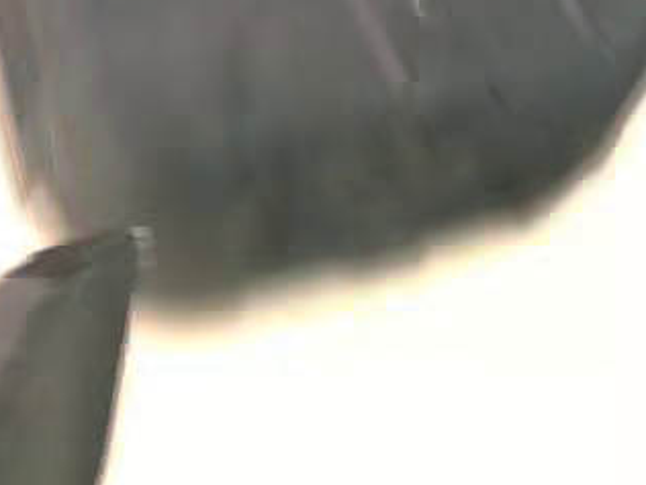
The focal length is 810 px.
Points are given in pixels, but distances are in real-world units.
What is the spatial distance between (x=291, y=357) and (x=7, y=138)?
0.077 m

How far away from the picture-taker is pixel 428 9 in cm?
18.4

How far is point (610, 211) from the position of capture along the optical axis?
21.9 cm

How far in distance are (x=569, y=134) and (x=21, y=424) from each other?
156mm

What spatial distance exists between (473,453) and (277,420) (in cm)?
4.4

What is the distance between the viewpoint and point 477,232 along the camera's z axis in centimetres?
20.3

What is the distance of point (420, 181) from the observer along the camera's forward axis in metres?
0.183

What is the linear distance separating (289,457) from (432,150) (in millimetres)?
73

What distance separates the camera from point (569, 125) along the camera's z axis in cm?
19.2

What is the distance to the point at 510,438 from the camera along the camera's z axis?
7.18 inches

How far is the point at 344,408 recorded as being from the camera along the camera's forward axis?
18.0 centimetres

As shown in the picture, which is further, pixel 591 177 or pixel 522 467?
pixel 591 177

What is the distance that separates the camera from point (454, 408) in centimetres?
18.4

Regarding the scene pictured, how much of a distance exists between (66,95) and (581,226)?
133 mm

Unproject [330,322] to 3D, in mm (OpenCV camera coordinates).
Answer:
(2, 18, 189)

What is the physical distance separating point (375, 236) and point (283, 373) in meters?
0.037

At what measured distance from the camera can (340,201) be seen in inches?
6.98

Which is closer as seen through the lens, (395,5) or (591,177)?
(395,5)

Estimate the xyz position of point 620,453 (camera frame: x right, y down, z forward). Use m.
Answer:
(0.068, 0.048, 0.185)

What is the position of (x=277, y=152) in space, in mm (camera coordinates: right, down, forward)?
(-9, -19, 167)
